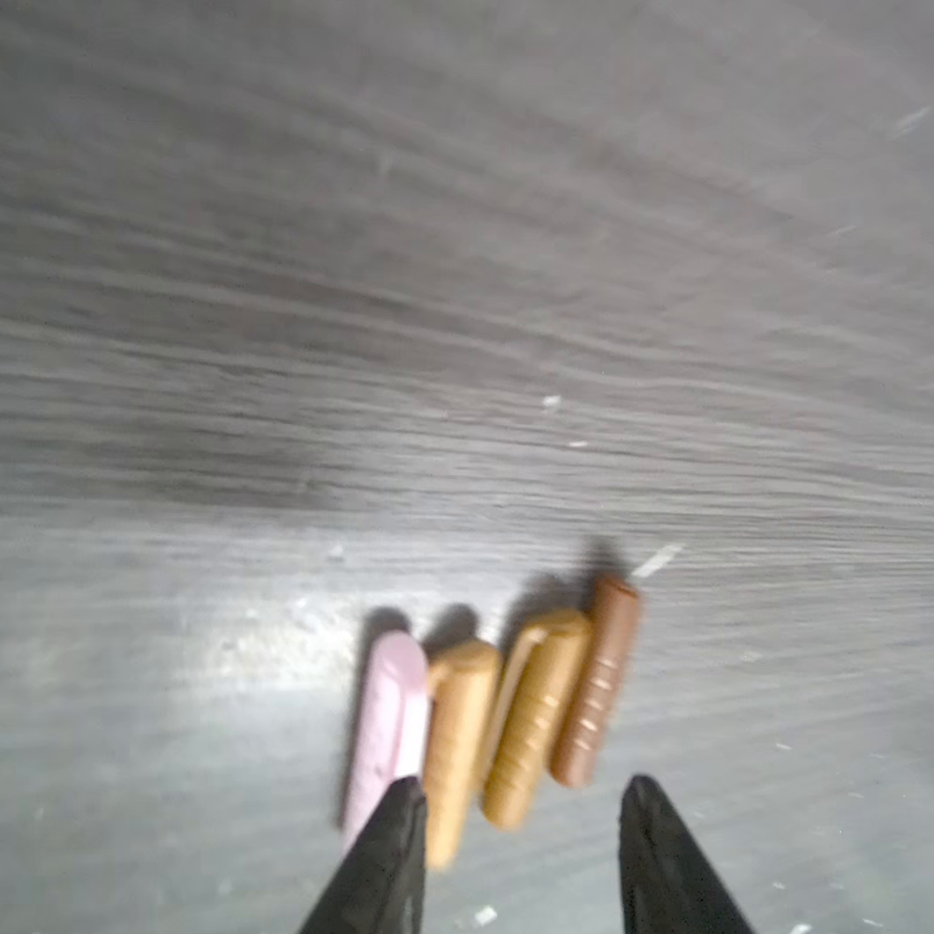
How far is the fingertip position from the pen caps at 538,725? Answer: about 56 mm
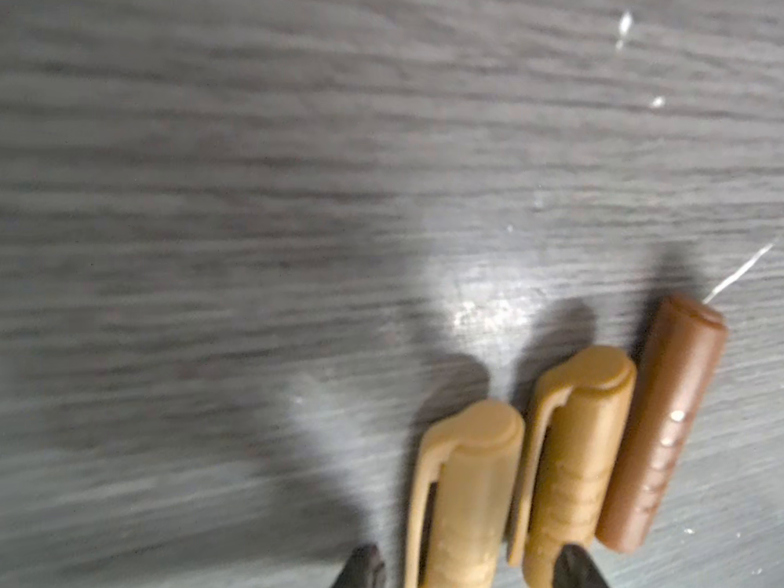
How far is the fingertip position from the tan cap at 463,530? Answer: about 12 mm
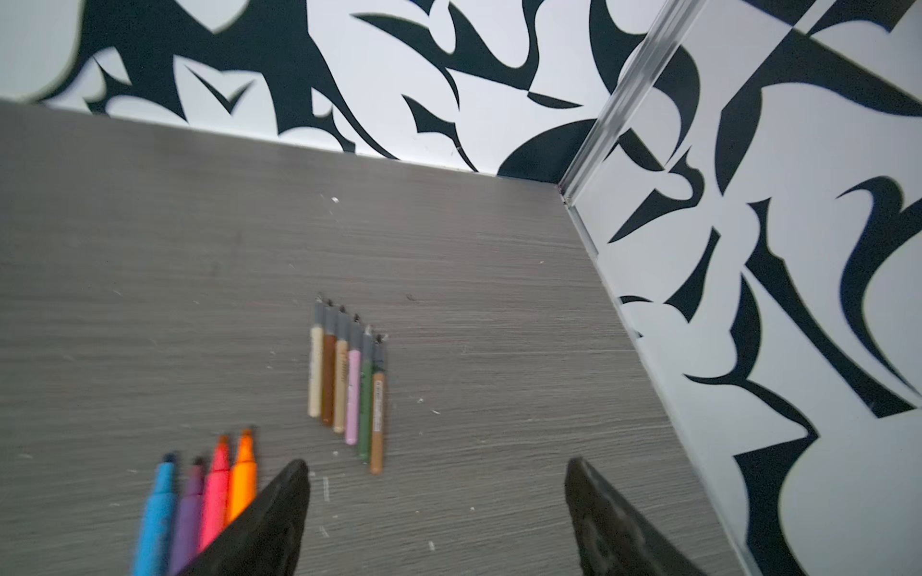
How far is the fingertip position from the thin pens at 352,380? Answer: about 230 mm
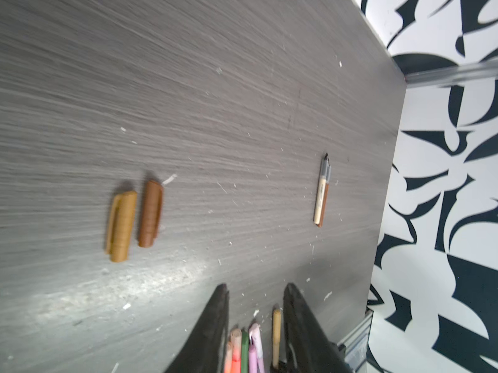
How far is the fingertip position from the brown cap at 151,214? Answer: about 134 mm
